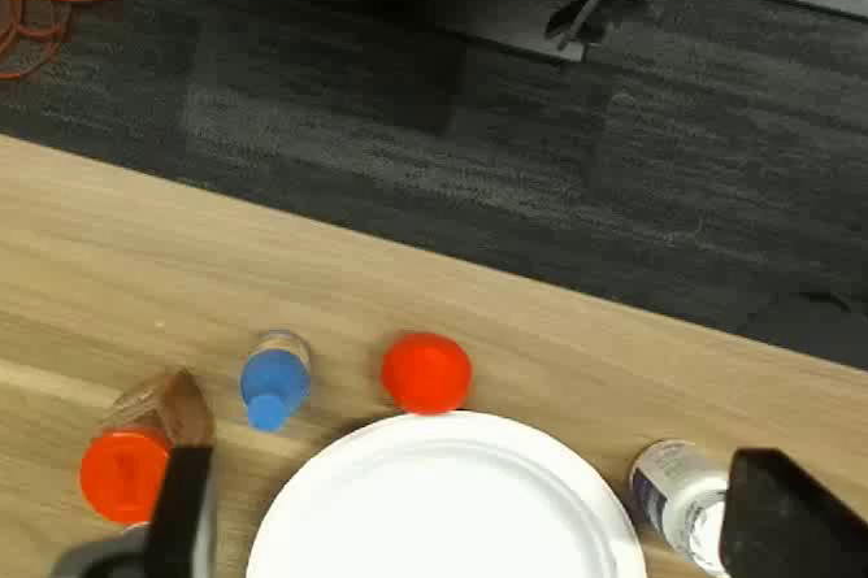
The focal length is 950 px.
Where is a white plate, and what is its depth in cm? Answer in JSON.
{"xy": [448, 553], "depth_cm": 53.9}
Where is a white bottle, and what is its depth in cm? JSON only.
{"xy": [680, 482], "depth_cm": 47.4}
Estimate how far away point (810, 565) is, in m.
0.134
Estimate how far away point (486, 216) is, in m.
1.621
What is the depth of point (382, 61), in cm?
158.1
